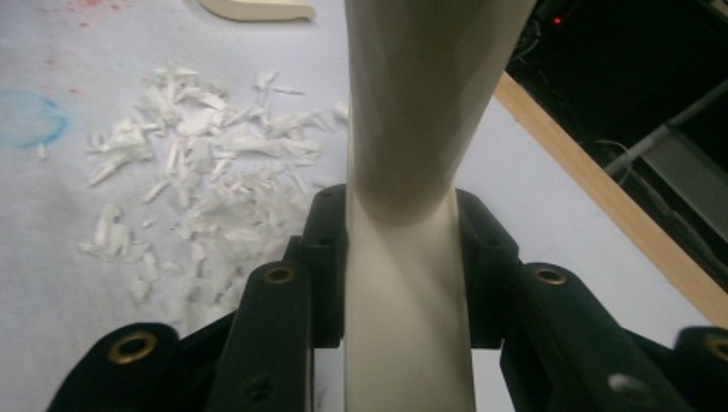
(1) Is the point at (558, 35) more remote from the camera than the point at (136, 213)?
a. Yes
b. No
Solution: a.
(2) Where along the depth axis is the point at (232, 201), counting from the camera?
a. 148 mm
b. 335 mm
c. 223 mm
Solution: c.
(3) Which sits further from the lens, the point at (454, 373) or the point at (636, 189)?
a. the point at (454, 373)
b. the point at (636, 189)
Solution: b.
